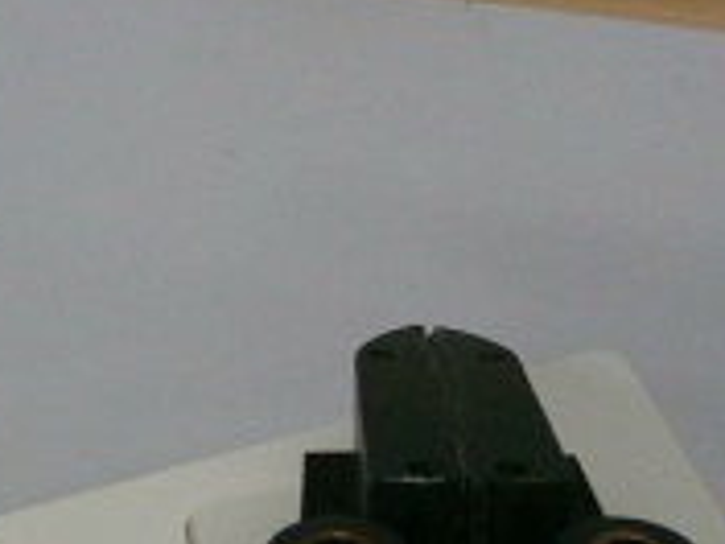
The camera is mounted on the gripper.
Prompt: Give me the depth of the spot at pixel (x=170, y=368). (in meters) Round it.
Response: about 0.16 meters

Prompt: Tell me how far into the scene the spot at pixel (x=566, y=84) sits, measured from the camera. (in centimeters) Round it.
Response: about 21 centimeters

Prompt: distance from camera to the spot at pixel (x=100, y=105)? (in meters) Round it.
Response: about 0.21 meters

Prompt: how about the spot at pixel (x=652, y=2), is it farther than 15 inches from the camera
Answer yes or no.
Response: no

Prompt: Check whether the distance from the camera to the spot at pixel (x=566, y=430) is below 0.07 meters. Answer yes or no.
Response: no

